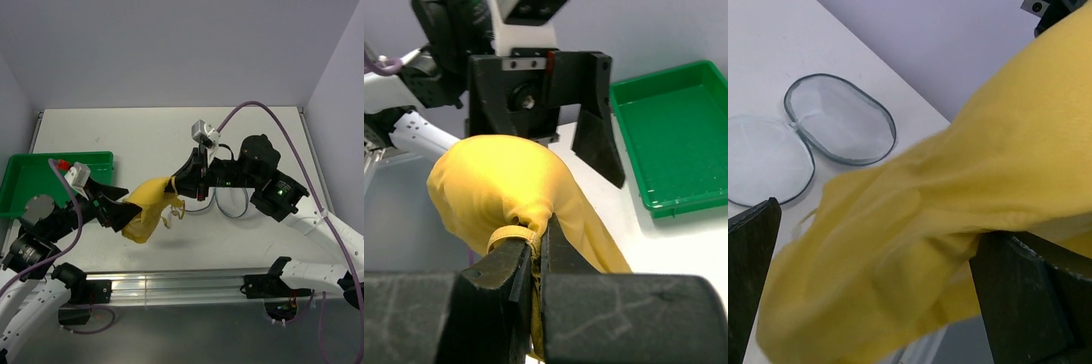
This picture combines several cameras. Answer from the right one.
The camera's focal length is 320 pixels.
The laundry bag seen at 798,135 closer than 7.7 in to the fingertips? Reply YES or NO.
NO
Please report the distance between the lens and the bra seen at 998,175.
4.5 in
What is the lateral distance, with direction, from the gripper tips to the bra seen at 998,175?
right by 1.9 in
